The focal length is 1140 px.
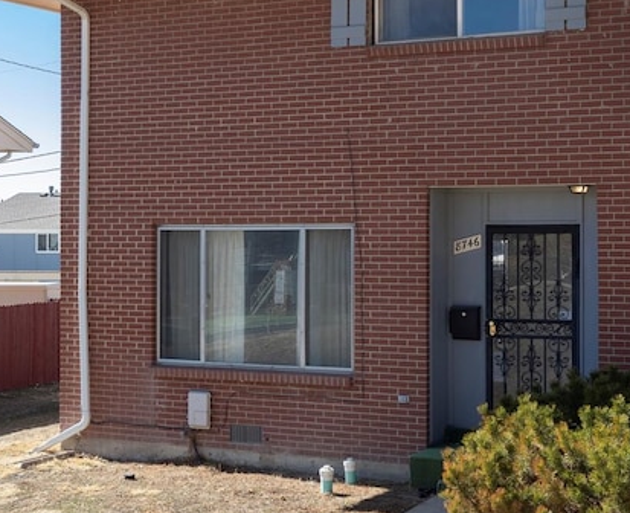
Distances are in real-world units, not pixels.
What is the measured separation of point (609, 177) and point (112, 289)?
547 centimetres

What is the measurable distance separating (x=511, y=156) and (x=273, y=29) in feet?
9.31

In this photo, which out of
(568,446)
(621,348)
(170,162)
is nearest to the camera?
(568,446)

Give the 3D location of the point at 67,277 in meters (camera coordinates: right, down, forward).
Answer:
(-2.76, 0.23, 12.68)

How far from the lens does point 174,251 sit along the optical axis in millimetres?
12341

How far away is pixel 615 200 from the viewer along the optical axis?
33.4 ft

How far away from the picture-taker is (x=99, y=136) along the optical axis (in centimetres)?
1249

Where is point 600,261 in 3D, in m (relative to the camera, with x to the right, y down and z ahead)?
(2.56, 0.05, 10.27)

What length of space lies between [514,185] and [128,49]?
14.9 feet

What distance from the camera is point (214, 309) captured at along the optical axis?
39.9ft

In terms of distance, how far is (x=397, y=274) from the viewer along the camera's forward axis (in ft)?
36.3

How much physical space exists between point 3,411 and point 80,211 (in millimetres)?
6093

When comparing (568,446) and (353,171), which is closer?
(568,446)

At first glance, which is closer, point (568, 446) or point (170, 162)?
point (568, 446)

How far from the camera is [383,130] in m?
11.1

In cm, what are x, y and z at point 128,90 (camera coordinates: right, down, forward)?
(-203, -180, 1233)

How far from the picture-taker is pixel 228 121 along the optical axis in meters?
11.8

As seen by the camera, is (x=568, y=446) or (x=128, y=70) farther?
(x=128, y=70)

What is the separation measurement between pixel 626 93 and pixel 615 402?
3089 mm

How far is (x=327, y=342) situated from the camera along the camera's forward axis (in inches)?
455

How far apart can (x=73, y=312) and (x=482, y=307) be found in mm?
4567

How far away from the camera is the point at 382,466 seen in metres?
11.1

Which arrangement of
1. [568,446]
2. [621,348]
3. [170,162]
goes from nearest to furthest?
1. [568,446]
2. [621,348]
3. [170,162]
